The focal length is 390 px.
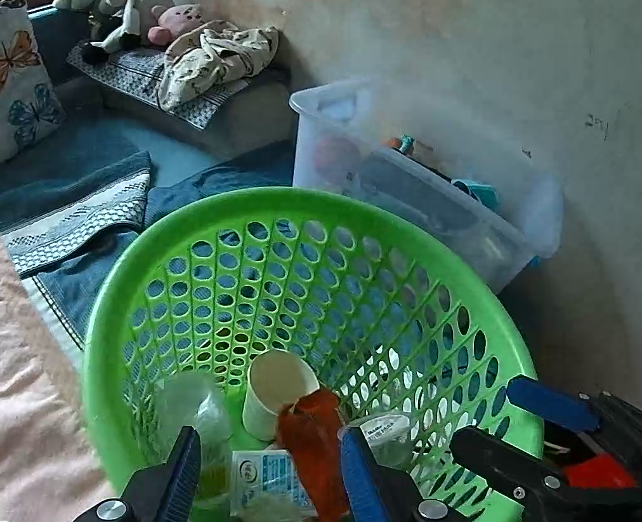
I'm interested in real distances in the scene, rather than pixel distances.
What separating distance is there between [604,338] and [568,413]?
74.4 cm

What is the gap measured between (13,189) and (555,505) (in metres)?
0.999

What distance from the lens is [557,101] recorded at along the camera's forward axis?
0.597 m

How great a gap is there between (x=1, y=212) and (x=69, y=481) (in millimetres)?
775

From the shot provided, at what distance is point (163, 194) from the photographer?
2.388 feet

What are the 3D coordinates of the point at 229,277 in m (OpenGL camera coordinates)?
(-0.070, -0.012, -0.293)

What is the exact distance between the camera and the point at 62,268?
55.4cm

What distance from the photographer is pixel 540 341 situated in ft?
2.688

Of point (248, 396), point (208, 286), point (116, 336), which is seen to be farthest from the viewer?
point (248, 396)

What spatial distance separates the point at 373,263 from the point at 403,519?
256 millimetres

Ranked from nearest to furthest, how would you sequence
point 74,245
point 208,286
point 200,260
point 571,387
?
point 200,260
point 208,286
point 74,245
point 571,387

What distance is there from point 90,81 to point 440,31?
97.3cm

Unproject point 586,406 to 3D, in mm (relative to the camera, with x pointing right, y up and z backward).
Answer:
(154, -71, -172)

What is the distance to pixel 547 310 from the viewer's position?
78.1 cm

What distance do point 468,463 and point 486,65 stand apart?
74.3 cm

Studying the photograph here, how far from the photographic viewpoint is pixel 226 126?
821 mm

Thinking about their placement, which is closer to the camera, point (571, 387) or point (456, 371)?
point (456, 371)

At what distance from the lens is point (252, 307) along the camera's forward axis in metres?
0.335

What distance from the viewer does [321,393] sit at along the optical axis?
13.37 inches

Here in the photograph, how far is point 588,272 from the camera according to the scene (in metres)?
0.694

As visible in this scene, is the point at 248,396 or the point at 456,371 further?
the point at 248,396

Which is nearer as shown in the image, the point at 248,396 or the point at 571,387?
the point at 248,396

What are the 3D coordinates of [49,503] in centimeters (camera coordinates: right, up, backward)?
(-11.0, -9.5, -10.8)
